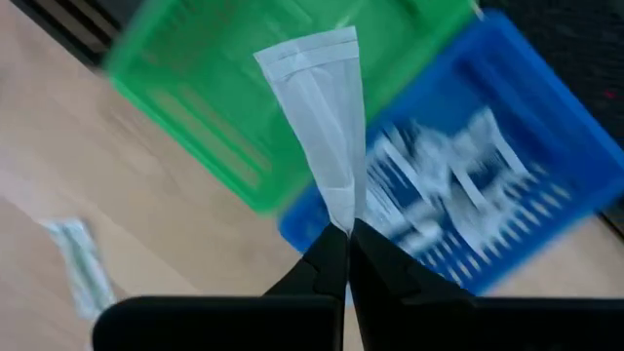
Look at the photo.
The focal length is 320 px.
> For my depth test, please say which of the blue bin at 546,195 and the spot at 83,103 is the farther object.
The spot at 83,103
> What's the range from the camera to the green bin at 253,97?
211 mm
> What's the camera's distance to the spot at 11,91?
221 mm
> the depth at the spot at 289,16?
196 mm
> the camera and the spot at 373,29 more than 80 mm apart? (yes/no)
Yes
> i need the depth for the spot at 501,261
177 mm
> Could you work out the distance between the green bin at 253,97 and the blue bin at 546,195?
190 mm
